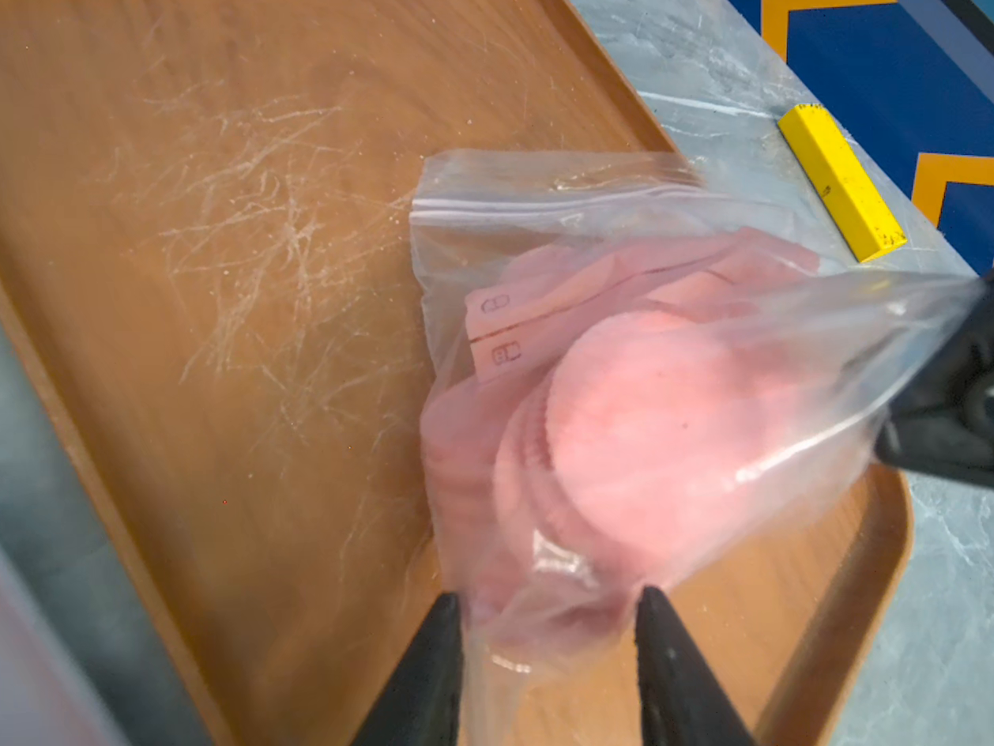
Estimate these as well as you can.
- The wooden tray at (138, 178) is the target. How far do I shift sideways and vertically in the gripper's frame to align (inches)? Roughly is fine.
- 4 in to the left, then 2 in up.
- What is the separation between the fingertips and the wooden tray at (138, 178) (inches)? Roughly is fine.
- About 6 in.
